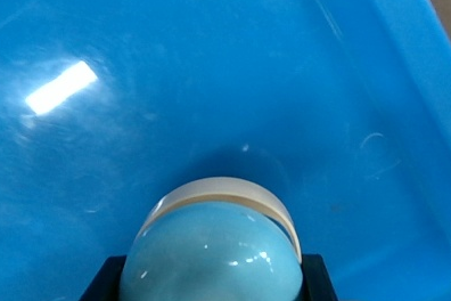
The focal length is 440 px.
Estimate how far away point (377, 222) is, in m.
0.172
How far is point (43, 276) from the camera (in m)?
0.186
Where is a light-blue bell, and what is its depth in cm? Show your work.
Location: (211, 293)
Endpoints: (121, 281), (302, 281)
Size in the image = 302 - 121 = 181 px
True size: about 5.3 cm
Depth = focal length * true size / size in the image = 440 * 5.3 / 181 = 12.9 cm
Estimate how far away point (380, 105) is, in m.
0.160
